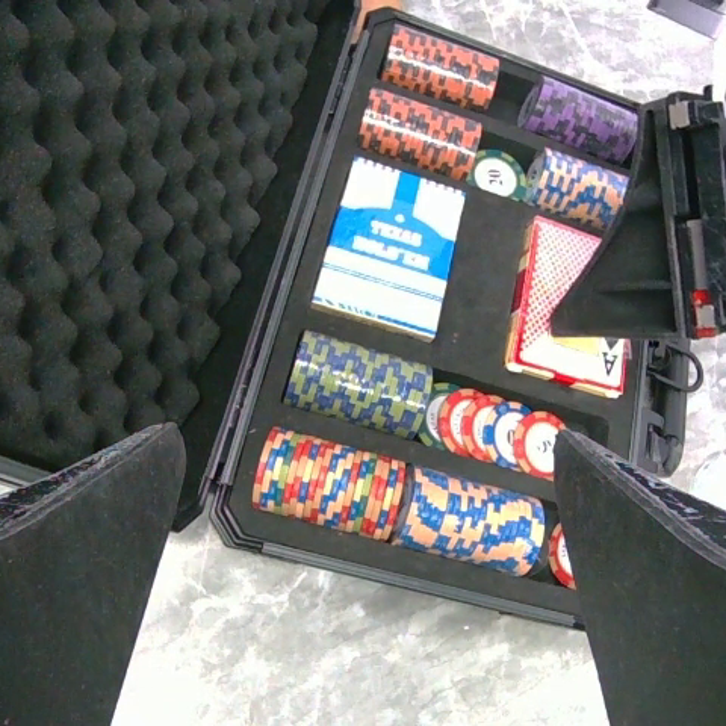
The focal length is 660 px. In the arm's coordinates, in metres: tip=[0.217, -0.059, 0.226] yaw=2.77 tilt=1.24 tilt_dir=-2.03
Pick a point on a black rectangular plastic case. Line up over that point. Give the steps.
Black rectangular plastic case: at (38, 257)
Going straight down, the gripper lands at: (290, 522)
Gap right in the image ~ -0.103 m
Gap up in the image ~ 0.081 m
Image right, in the arm's axes = (cos(yaw), sin(yaw)) = (cos(2.77), sin(2.77)) = (-0.932, 0.363)
Image up, in the arm's axes = (-sin(yaw), cos(yaw)) = (-0.363, -0.932)
Move = gap right * image right + gap up * image up = -0.103 * (-0.932, 0.363) + 0.081 * (-0.363, -0.932) = (0.067, -0.113) m
Goal = tip + move = (0.217, -0.059) + (0.067, -0.113) = (0.284, -0.172) m
Length of the move = sqrt(0.067**2 + (-0.113)**2) = 0.131 m
Lined up before the move (within 0.02 m)? 0.131 >= 0.02, so no
